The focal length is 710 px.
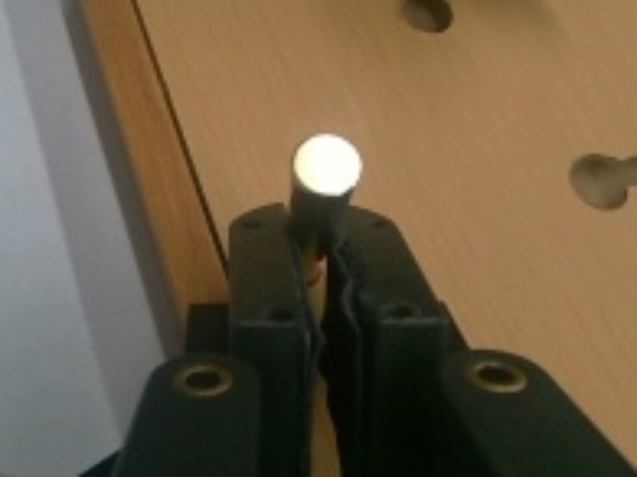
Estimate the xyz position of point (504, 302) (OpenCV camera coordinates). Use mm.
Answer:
(27, 9, 107)

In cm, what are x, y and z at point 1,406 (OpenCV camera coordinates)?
(-4.7, 2.5, 10.2)

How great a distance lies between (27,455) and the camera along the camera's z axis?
10.2 centimetres

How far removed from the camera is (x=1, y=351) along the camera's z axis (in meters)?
0.11

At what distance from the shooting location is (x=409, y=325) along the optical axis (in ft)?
0.24

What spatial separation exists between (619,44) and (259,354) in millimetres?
100

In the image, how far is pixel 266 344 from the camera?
7.5cm

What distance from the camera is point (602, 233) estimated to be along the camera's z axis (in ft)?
0.38

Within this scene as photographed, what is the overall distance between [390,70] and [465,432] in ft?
0.25

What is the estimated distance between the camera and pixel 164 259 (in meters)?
0.10

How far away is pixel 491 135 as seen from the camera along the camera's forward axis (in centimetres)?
12.1

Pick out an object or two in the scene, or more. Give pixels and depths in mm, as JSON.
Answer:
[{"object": "peg", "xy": [325, 174], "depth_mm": 83}]

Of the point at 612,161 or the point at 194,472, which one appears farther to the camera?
the point at 612,161

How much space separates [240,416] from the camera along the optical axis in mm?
63

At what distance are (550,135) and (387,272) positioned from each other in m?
0.06

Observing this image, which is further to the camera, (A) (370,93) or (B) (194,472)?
(A) (370,93)

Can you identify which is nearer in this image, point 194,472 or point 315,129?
point 194,472

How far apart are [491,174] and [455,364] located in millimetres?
55
